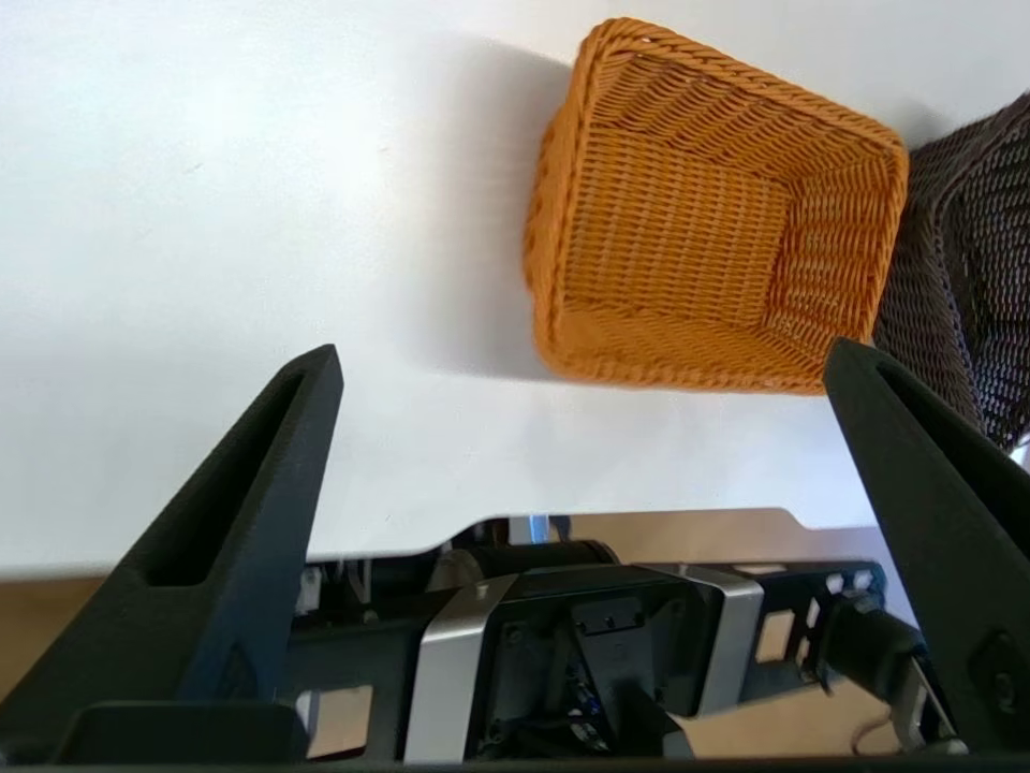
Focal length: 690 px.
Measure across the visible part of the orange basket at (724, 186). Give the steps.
True span ≈ 19.6 cm
Edges: (671, 385), (748, 66)
Span in pixels = √((748 - 671)² + (385 - 66)²) = 328 px
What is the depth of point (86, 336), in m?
0.354
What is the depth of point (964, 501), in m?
0.088
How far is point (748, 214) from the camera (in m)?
0.541
